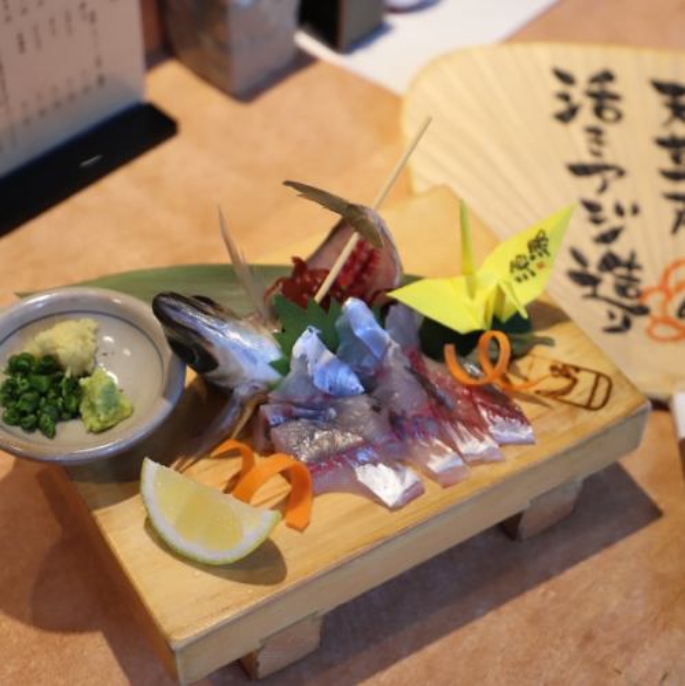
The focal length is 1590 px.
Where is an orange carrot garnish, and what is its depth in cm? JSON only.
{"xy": [486, 365], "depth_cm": 73.0}
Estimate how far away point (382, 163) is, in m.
0.959
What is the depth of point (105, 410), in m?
0.687
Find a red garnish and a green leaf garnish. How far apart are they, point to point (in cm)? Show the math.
Red garnish: at (342, 284), depth ≈ 74.2 cm
Green leaf garnish: at (301, 323), depth ≈ 70.1 cm
Gap in the image plane ≈ 2.6 cm
Depth gap = 74.2 − 70.1 = 4.1 cm
Distance = √(gap in the image plane² + depth gap²) = √(2.6² + 4.1²) = 4.9 cm
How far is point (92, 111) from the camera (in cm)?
93.1
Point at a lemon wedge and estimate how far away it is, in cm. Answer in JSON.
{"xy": [202, 517], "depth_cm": 66.0}
